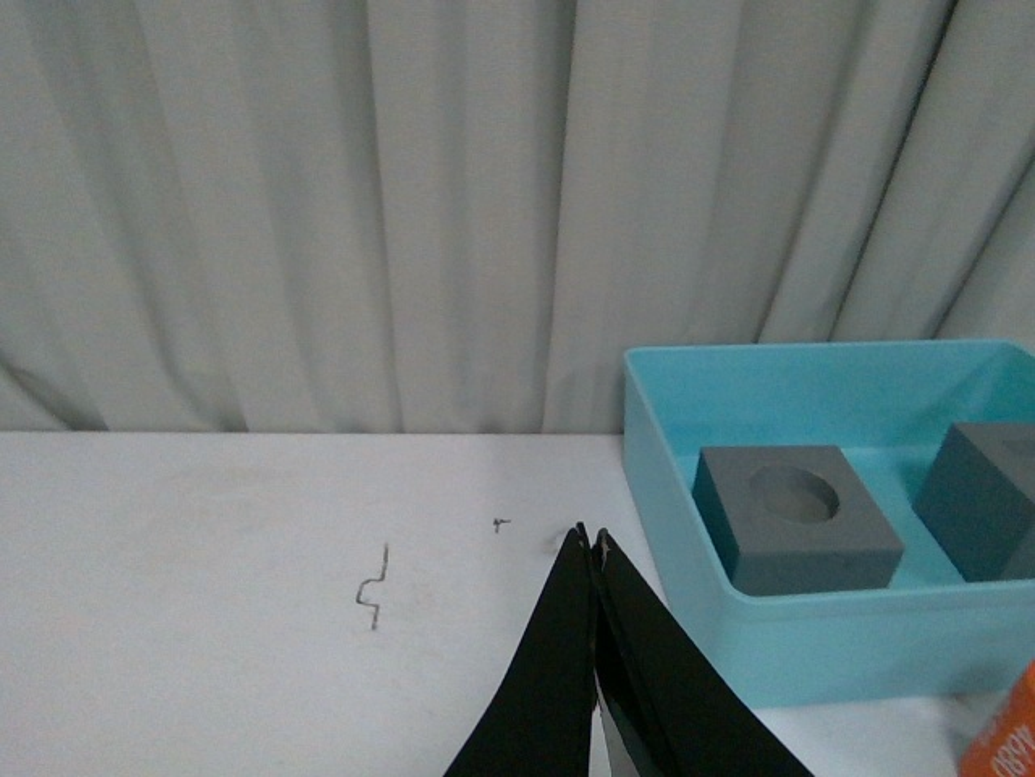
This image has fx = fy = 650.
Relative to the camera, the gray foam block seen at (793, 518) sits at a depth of 38.1 centimetres.
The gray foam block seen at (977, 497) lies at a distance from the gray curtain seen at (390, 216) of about 42.8 centimetres.
